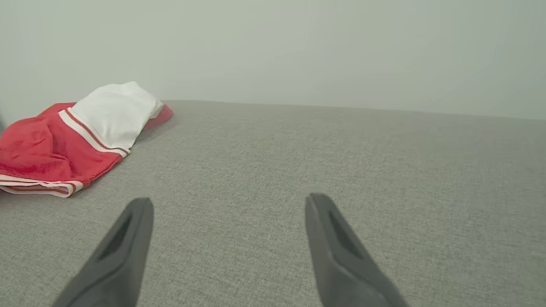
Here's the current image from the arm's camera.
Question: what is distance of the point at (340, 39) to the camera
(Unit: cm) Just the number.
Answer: 62.2

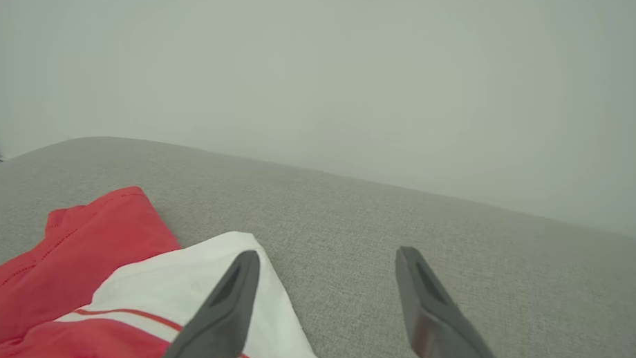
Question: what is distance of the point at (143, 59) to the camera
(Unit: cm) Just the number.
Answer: 70.3

